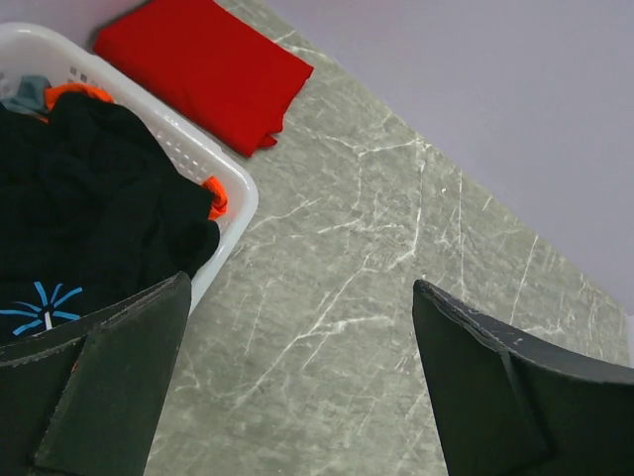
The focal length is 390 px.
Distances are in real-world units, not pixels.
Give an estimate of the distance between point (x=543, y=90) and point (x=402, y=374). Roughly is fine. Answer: 51 cm.
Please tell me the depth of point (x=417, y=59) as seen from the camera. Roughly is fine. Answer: 66 cm.
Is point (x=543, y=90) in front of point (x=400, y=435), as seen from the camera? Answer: No.
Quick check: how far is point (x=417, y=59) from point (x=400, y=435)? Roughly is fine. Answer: 59 cm.
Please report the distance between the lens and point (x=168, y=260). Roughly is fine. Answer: 31 cm.
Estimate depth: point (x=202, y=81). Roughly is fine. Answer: 51 cm.
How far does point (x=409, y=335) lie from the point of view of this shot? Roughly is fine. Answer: 56 cm.
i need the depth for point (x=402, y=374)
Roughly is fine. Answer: 53 cm.
